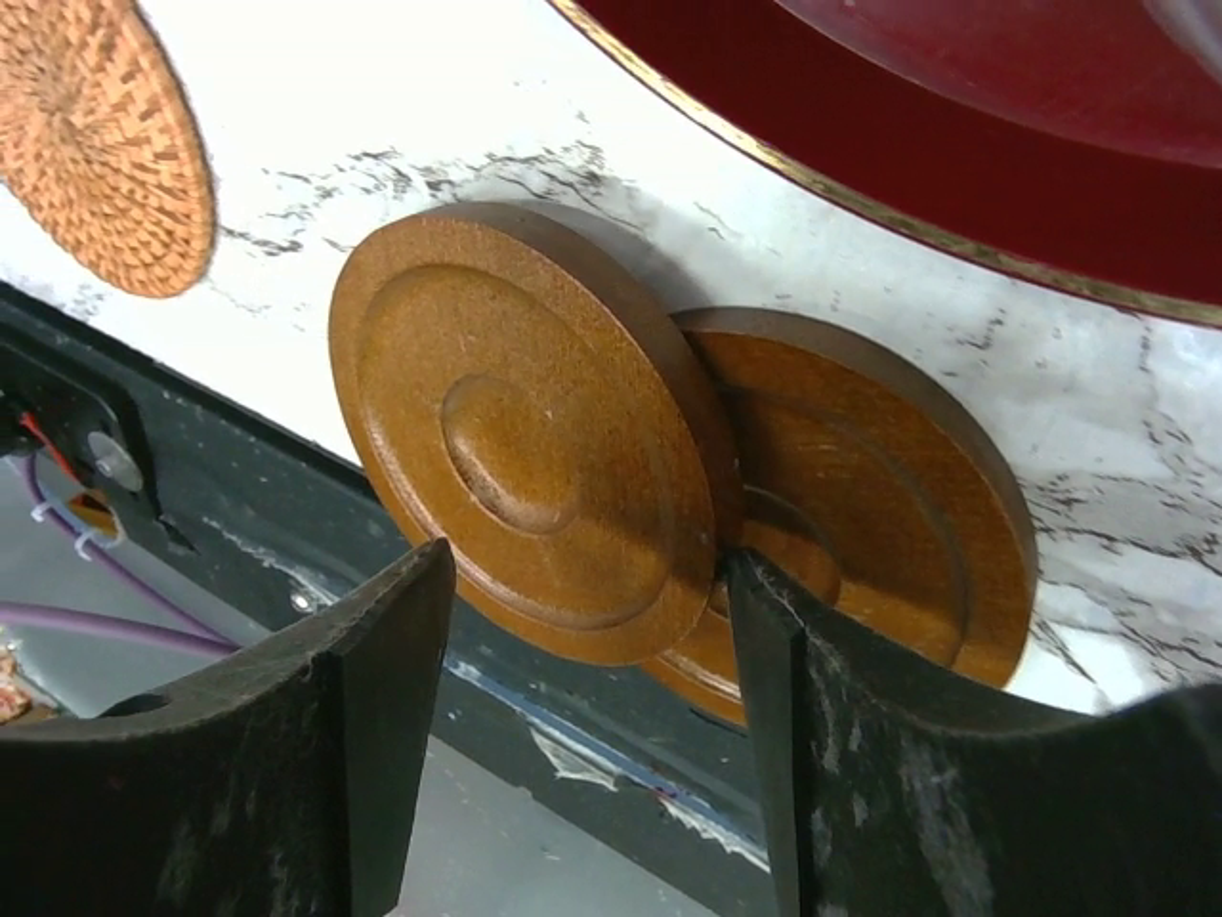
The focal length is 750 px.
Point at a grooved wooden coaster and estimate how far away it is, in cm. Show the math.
Location: (537, 421)
Edges: (361, 243), (707, 602)
Size in pixels = √((707 - 361)² + (602 - 243)²) = 499 px
Real size ≈ 10.2 cm
Distance = focal length · real size / size in pixels = 750 · 10.2 / 499 = 15.3 cm
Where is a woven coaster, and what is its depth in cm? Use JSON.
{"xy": [104, 161], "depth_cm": 20.5}
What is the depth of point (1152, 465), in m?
0.12
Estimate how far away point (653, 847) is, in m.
0.27
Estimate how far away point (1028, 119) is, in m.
0.10
